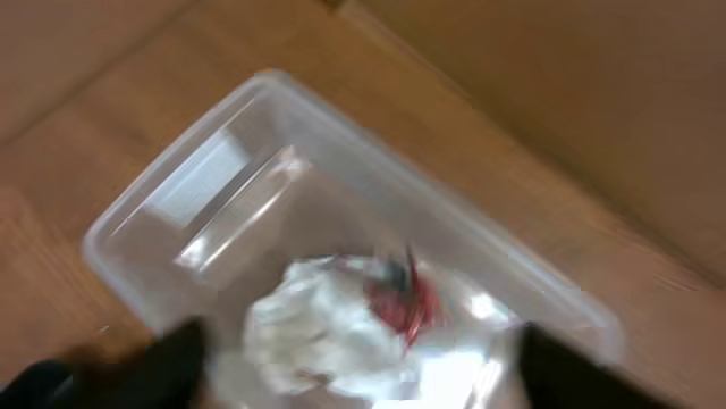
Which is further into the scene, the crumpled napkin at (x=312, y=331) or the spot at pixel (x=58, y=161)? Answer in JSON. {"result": "spot at pixel (x=58, y=161)"}
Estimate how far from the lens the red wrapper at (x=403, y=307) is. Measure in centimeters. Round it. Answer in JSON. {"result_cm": 32}
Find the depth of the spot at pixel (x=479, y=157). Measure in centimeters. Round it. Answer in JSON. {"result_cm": 38}
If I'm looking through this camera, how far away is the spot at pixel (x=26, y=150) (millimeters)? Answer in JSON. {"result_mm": 374}
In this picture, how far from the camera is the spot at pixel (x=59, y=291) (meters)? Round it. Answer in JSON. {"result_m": 0.33}
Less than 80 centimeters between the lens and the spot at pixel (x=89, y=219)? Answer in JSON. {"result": true}
